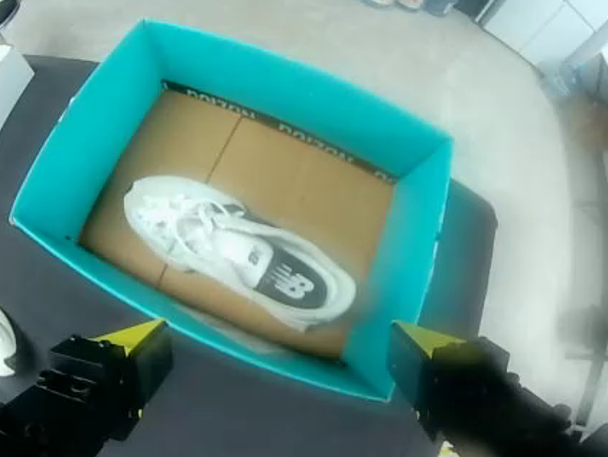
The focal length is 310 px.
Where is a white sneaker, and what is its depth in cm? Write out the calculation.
Location: (201, 232)
Opposite edges: (222, 282), (254, 217)
Apparent size = √((254 − 222)² + (282 − 217)²) = 72 px
True size ≈ 7.4 cm
Depth = focal length × true size / apparent size = 310 × 7.4 / 72 = 31.9 cm
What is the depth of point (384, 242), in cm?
39.4
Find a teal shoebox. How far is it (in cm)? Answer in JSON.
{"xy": [282, 88], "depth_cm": 34.9}
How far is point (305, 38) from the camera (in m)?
1.48
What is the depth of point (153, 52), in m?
0.35
